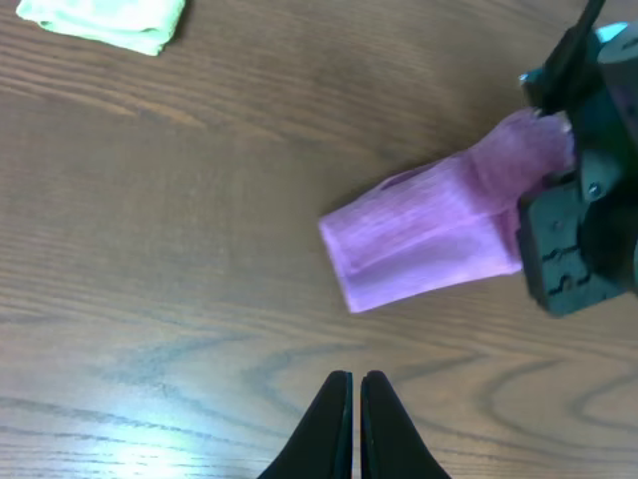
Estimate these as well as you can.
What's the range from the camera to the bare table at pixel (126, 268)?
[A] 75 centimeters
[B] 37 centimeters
B
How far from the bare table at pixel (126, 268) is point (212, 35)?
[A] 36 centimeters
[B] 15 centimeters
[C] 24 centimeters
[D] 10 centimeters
C
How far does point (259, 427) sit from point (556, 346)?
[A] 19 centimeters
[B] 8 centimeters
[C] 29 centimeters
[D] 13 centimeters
C
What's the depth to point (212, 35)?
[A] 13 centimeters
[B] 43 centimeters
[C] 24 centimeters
B
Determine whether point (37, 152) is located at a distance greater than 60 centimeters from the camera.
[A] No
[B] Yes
A
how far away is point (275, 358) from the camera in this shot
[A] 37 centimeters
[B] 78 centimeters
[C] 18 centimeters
A
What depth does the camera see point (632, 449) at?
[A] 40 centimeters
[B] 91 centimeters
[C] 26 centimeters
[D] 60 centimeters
A
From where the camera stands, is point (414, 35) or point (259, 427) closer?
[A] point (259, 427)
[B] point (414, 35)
A
